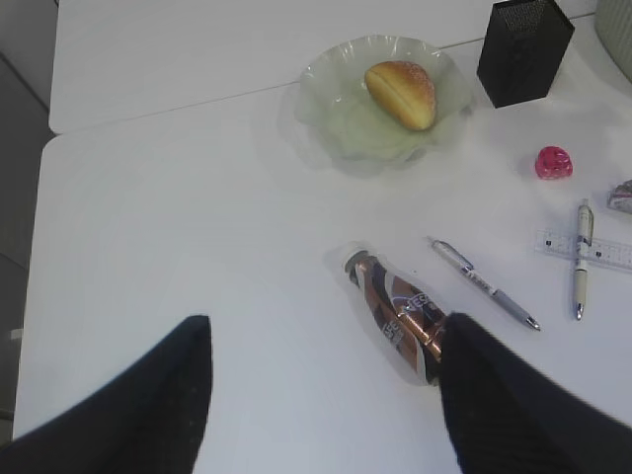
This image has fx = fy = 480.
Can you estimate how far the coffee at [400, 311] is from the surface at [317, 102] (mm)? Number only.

315

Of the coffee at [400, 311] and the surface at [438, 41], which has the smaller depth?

coffee at [400, 311]

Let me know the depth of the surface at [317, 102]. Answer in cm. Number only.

64.5

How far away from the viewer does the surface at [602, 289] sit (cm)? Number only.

50.6

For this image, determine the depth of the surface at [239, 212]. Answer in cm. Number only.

60.3

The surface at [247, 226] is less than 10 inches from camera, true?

No

